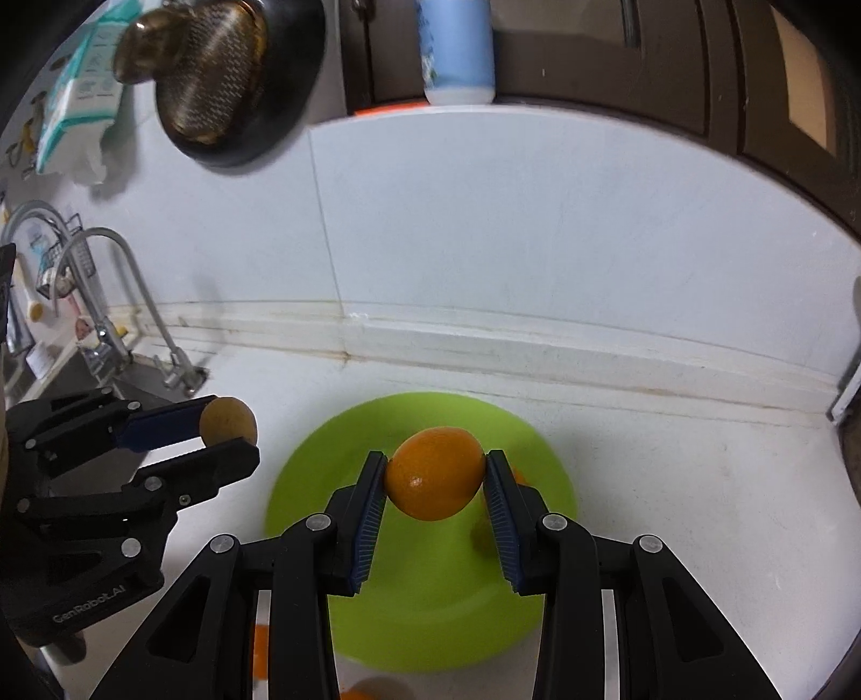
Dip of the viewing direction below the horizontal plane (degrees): 38
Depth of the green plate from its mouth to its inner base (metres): 0.016
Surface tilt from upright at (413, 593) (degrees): 86
